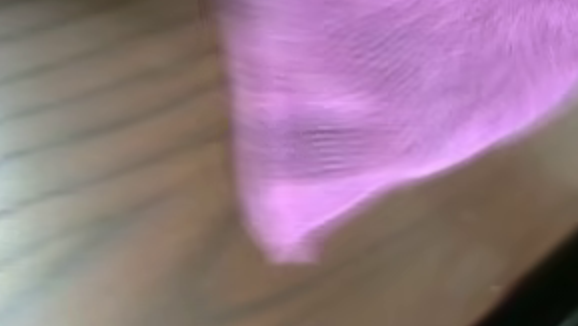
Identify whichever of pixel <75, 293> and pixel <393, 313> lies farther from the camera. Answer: pixel <393, 313>
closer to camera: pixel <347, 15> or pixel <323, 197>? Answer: pixel <347, 15>
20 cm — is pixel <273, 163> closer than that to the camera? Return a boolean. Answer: true
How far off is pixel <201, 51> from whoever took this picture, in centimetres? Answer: 12.5
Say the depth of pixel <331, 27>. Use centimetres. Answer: 14.1
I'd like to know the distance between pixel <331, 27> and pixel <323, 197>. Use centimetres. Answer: 5.4
